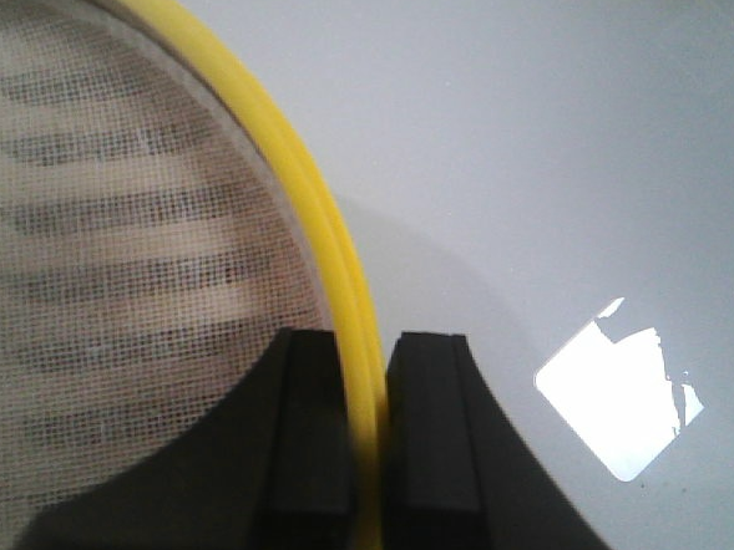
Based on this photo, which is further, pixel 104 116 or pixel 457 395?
pixel 104 116

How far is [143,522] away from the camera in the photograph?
0.064m

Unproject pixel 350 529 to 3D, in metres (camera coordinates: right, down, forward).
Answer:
(-0.002, 0.031, 0.077)

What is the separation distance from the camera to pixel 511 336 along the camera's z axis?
0.229 metres

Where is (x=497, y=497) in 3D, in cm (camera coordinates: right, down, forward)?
(1.6, 2.6, 7.5)

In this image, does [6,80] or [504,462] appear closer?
[504,462]

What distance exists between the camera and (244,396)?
0.297 feet

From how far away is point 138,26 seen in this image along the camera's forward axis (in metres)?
0.122

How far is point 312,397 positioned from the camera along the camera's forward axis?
0.094 m

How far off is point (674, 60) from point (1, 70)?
0.238 meters

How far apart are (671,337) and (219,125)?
0.183 meters

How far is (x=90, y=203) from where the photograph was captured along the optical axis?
14.2cm

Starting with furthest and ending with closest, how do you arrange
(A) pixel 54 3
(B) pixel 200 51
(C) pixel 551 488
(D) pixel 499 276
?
(D) pixel 499 276 → (A) pixel 54 3 → (B) pixel 200 51 → (C) pixel 551 488

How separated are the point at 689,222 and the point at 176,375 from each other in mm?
198

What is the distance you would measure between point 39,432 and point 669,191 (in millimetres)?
225

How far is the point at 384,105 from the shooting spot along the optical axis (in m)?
0.239

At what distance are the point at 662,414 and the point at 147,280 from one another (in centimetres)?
18.6

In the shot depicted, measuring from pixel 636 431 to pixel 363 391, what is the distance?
0.552ft

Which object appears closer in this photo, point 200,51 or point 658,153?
point 200,51

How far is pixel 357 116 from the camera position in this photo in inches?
9.35

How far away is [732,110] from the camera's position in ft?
0.798

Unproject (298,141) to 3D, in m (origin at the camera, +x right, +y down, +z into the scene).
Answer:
(-0.011, -0.022, 0.100)

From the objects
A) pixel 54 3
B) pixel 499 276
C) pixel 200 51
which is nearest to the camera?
pixel 200 51
